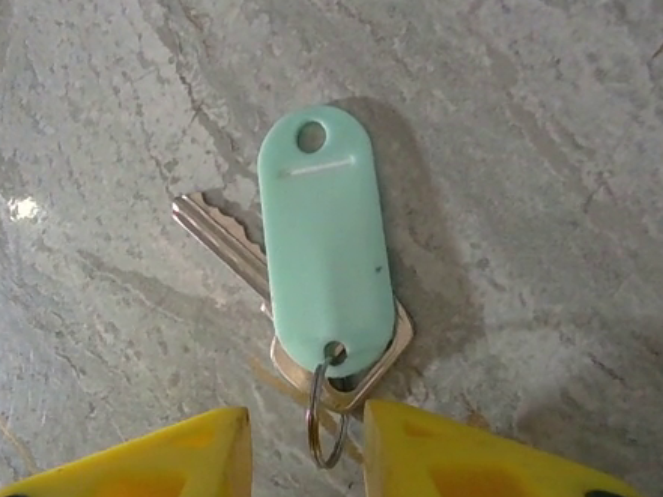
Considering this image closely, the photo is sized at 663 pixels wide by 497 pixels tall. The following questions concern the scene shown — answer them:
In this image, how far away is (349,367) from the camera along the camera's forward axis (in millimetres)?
101

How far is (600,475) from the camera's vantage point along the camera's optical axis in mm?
71

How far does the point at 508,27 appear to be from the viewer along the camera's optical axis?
9.9 cm

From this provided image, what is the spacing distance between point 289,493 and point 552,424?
4.8 cm

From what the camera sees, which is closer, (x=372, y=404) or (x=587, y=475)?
(x=587, y=475)

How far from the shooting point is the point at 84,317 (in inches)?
4.89

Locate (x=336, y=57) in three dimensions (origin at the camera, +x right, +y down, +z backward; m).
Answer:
(0.001, -0.036, -0.109)

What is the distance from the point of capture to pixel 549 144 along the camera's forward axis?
0.319ft

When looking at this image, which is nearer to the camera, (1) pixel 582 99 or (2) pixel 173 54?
(1) pixel 582 99

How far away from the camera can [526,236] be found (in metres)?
0.10

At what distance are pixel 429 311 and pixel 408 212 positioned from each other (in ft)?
0.06

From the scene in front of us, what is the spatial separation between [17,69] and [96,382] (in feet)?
0.25

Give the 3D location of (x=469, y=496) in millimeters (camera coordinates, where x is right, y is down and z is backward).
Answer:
(17, 31, -77)

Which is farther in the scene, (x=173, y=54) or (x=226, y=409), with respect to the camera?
(x=173, y=54)

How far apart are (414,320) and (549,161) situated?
0.04m

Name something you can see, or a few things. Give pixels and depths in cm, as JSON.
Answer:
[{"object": "keys", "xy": [328, 243], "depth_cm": 10.5}]

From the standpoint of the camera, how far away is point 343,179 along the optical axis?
0.345ft

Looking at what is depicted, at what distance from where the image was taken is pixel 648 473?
0.304 feet
